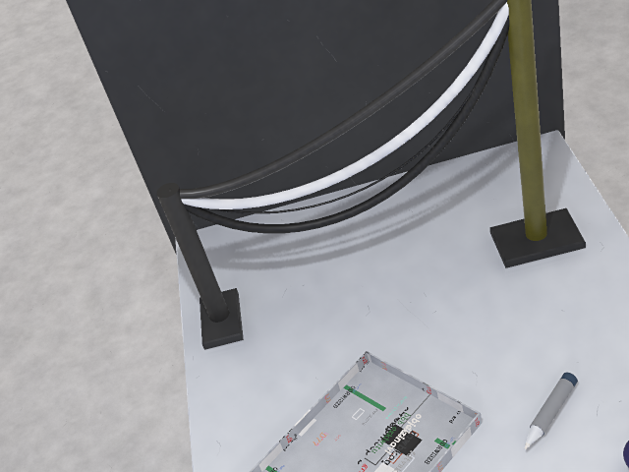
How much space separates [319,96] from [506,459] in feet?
1.956

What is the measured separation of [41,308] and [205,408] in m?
1.717

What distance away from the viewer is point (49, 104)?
3.700 meters

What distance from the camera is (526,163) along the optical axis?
3.961ft

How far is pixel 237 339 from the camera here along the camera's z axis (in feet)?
4.241

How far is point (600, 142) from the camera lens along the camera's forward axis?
9.210ft

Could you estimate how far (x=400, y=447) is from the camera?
1.107m

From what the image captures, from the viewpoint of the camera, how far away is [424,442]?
3.626 ft

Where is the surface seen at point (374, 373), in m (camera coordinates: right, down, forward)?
(0.078, 0.177, 1.199)

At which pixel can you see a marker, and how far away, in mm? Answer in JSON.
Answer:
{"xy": [550, 407], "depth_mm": 1085}

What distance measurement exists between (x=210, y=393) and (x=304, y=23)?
525 millimetres

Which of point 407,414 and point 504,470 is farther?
point 407,414

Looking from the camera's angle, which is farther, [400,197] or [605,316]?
[400,197]

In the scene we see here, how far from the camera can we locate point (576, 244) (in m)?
1.276

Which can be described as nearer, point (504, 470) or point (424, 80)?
point (504, 470)

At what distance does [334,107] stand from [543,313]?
436 mm

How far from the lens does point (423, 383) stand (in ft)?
3.772

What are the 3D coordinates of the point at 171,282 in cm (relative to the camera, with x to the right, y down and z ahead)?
(-42.4, 13.8, 275.7)
